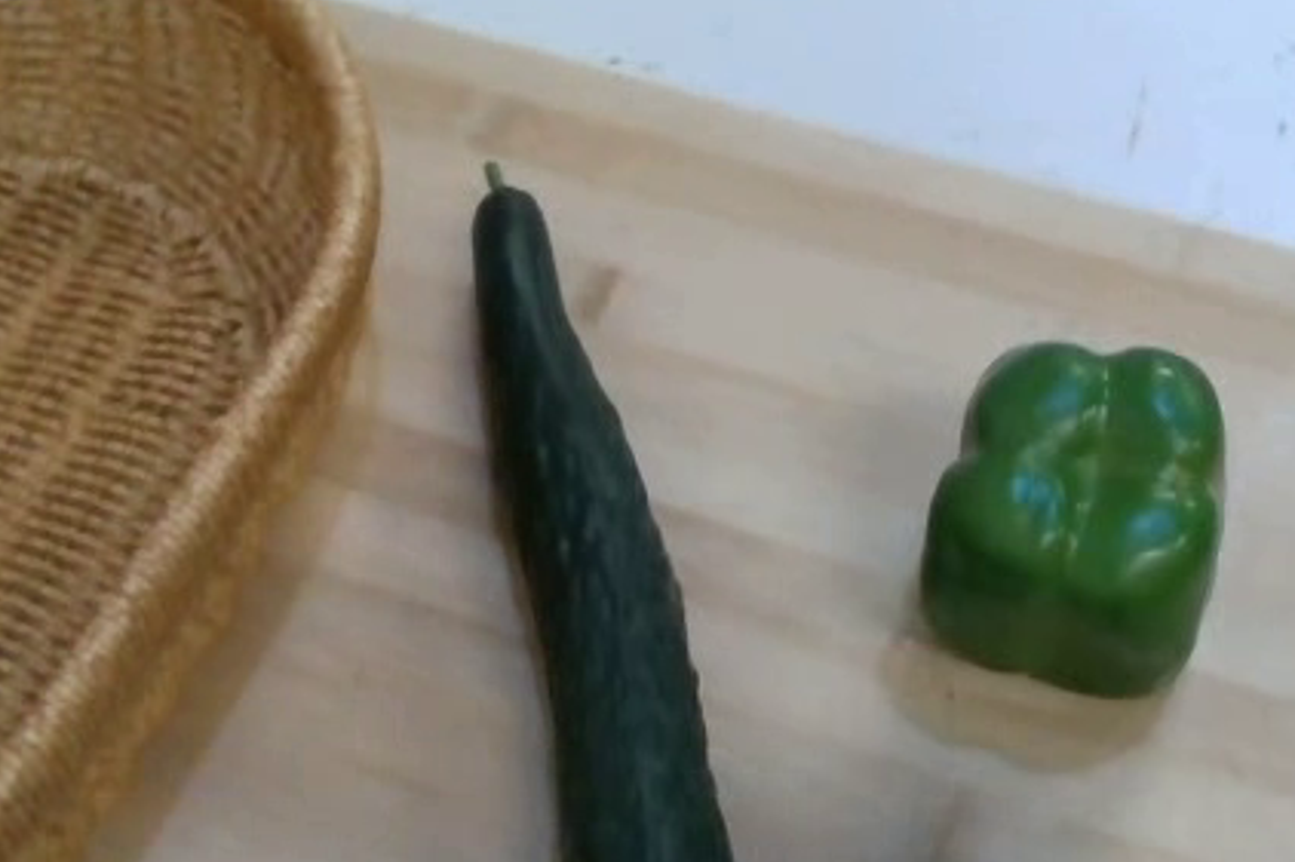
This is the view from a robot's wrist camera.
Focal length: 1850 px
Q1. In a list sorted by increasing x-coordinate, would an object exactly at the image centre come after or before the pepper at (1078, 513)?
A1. before

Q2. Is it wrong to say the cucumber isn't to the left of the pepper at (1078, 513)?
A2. yes

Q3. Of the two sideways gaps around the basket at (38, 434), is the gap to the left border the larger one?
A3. no

